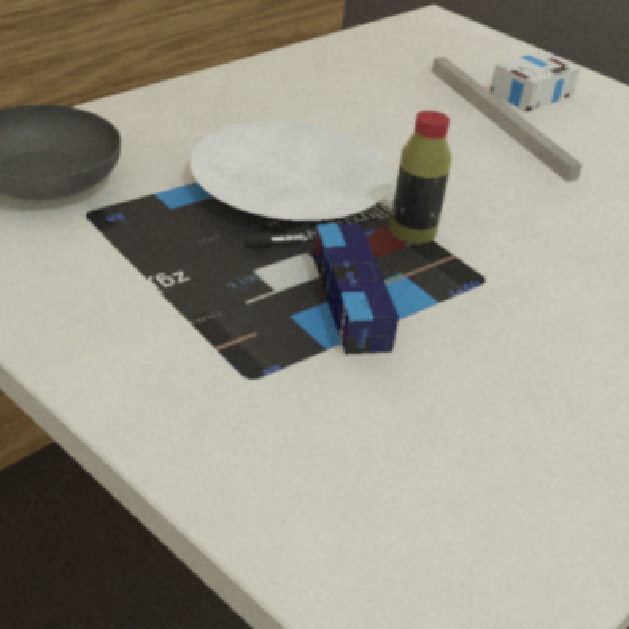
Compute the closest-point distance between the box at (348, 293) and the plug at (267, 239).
2.2 cm
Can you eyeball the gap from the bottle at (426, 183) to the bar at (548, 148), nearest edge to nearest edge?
19.0 cm
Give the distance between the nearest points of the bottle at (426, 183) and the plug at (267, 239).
8.8 cm
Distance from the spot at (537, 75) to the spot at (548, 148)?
15.2 cm
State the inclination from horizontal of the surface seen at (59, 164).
0°
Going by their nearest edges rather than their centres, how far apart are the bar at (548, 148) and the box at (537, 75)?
2.5 cm
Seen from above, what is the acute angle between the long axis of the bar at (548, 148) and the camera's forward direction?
29°
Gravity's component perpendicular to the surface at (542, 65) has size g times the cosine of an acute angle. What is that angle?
0°
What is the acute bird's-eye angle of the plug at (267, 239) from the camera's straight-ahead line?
71°
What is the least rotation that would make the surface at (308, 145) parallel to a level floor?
22°
